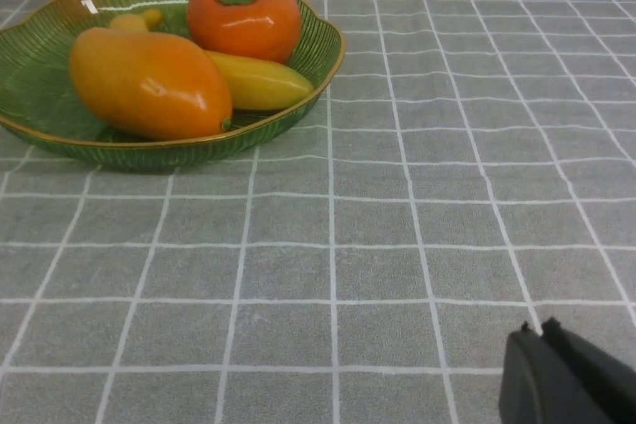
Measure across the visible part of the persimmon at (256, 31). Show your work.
Physical size ≈ 8.0 cm
Endpoints: (190, 31), (300, 31)
Size in the image = 300 − 190 = 110 px
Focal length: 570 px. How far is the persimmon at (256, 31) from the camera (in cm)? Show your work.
Depth = focal length × physical size / size in the image = 570 × 8.0 / 110 = 41.5 cm
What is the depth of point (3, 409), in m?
0.235
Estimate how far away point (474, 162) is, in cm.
36.4
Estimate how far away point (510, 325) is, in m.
0.269
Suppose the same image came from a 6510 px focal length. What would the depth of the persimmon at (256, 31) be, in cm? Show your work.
Depth = focal length × physical size / size in the image = 6510 × 8.0 / 110 = 473.5 cm
